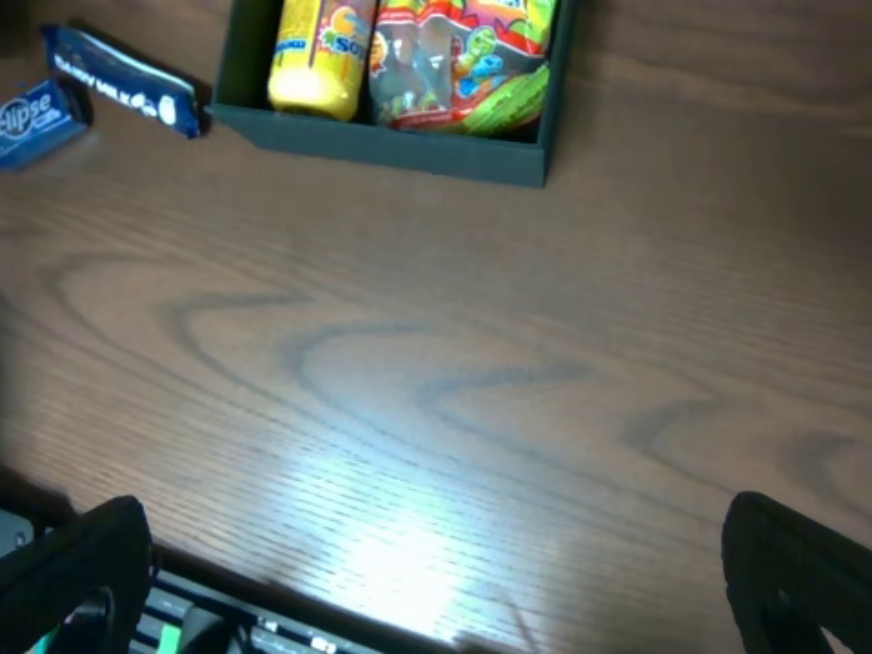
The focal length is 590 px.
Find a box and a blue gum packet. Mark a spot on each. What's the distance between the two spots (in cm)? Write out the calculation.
Box: at (491, 160), depth: about 34.9 cm
Blue gum packet: at (124, 79), depth: about 41.3 cm
Gap in the image plane: about 26.3 cm
Depth gap = 41.3 - 34.9 = 6.4 cm
Straight-line distance = sqrt(gap in the image plane^2 + depth gap^2) = sqrt(26.3^2 + 6.4^2) = 27.1 cm
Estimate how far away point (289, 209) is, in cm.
41.9
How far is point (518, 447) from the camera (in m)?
0.383
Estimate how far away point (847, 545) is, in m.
0.072
